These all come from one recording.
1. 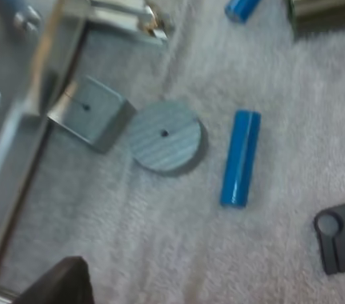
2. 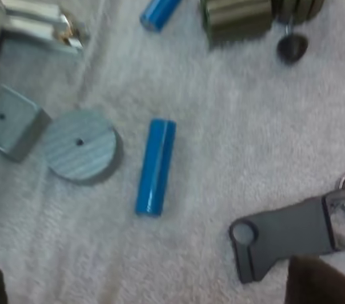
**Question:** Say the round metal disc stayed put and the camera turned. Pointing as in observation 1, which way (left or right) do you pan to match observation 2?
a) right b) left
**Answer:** a) right

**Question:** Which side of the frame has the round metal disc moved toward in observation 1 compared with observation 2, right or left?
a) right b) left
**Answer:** a) right

